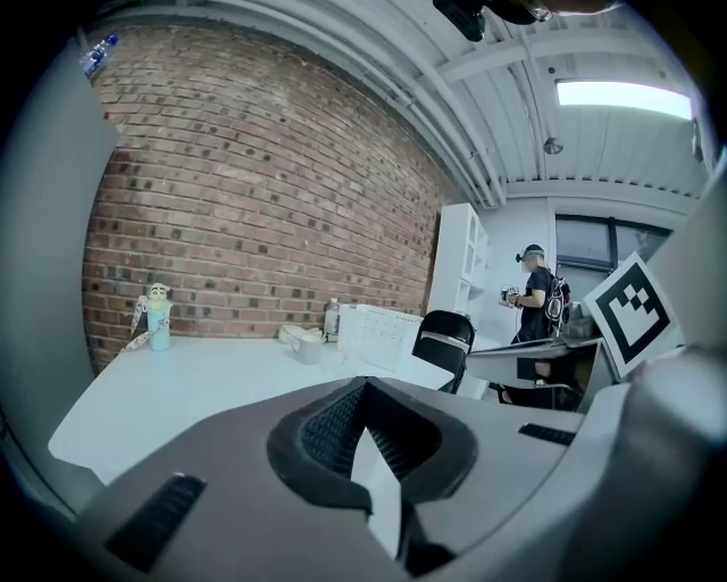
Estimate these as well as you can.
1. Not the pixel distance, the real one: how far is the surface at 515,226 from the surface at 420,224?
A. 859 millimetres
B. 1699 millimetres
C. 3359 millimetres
B. 1699 millimetres
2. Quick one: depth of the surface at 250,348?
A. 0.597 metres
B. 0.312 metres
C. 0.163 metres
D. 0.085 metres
A. 0.597 metres
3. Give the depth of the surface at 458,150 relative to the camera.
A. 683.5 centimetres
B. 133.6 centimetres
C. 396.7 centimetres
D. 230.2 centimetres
B. 133.6 centimetres
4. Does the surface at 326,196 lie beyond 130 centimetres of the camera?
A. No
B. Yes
A. No
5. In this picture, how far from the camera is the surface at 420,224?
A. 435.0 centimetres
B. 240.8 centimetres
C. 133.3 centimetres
C. 133.3 centimetres
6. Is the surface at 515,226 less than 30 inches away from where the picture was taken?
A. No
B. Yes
A. No
